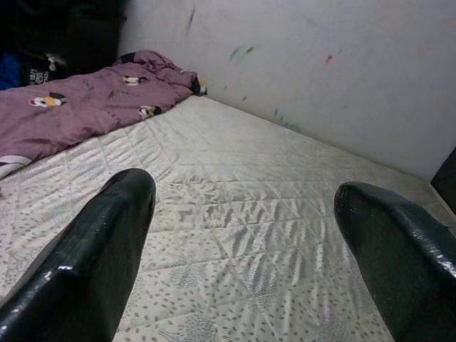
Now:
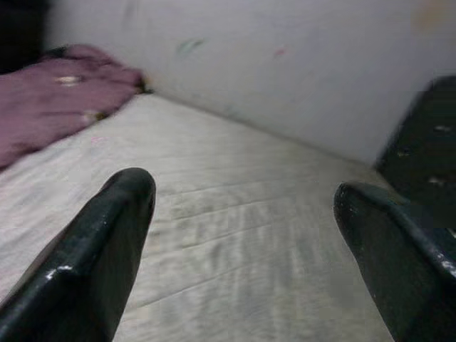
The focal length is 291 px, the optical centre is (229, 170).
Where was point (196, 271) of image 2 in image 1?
[218, 248]
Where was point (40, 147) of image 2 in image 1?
[103, 133]
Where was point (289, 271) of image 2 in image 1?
[310, 264]
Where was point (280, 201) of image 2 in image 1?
[313, 201]
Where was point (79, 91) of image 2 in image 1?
[140, 90]
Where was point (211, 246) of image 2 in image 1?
[236, 231]
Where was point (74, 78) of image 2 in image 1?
[138, 79]
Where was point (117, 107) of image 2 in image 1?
[171, 105]
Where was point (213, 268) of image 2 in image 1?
[234, 249]
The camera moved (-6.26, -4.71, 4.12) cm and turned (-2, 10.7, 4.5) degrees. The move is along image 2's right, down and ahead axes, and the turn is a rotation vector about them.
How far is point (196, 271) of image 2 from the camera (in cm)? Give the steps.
Same point in image 1: (218, 248)
Lens distortion: small
Without the rotation = (218, 248) rotated by (2, -10.7, -4.5) degrees = (169, 242)
Shift in y = 242 - 271 = -29 px
Pixels from centre = 242 - 170 = 72 px
Depth = (focal length * move down - pixels from centre * move ahead) / shift = (291 * (-4.71) - 72 * 4.12) / (-29) = (-1370.61 - 296.64) / (-29) = -1667.25 / (-29) = 57.5 cm
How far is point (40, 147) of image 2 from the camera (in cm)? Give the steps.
Same point in image 1: (103, 133)
Lens distortion: small
Without the rotation = (103, 133) rotated by (2, -10.7, -4.5) degrees = (28, 131)
Shift in y = 131 - 147 = -16 px
Pixels from centre = 131 - 170 = -39 px
Depth = (focal length * move down - pixels from centre * move ahead) / shift = (291 * (-4.71) - (-39) * 4.12) / (-16) = (-1370.61 - (-160.68)) / (-16) = -1209.93 / (-16) = 75.6 cm
